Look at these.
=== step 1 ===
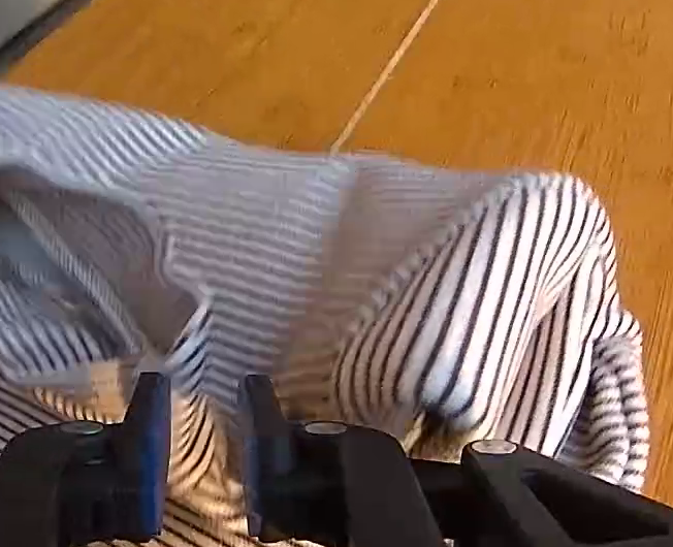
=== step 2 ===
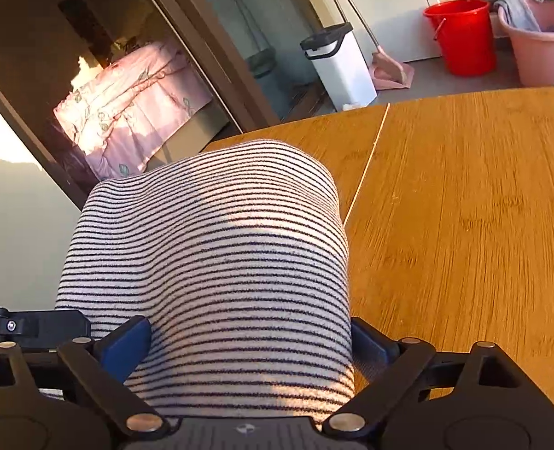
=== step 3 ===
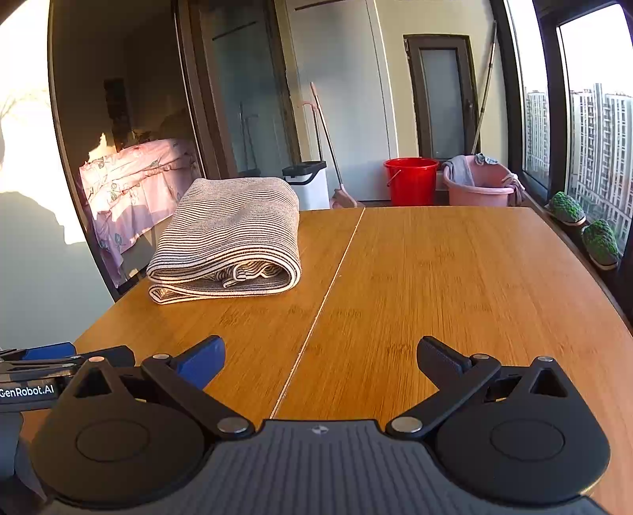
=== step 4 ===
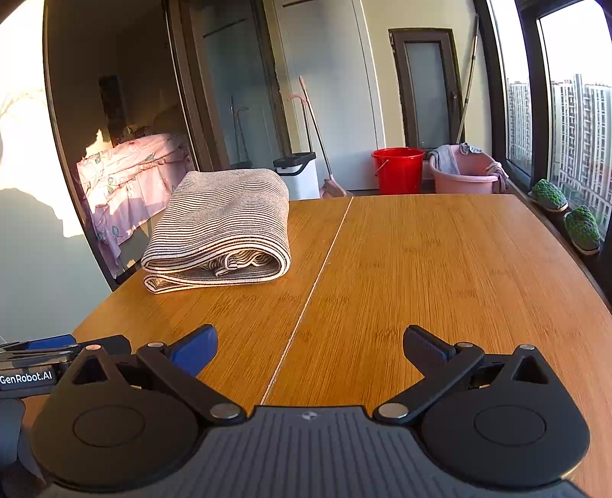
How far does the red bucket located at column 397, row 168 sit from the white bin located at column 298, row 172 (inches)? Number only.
23.2
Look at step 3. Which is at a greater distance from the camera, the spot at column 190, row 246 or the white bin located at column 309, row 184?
white bin located at column 309, row 184
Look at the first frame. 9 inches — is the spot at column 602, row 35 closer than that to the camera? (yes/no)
no
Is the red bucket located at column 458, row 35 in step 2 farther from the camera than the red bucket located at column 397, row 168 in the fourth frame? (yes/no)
no
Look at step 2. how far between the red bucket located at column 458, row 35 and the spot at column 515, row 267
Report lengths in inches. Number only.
59.5
